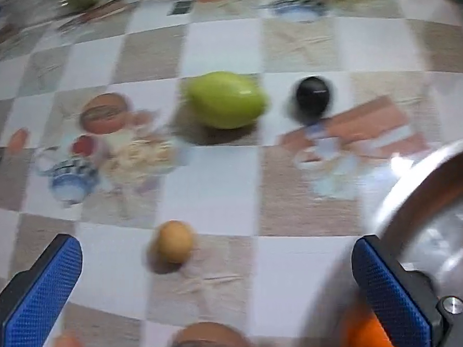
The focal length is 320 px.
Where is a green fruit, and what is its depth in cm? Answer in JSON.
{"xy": [220, 99], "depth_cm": 20.3}
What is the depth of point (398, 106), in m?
0.205
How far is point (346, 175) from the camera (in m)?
0.195
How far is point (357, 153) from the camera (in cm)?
19.9
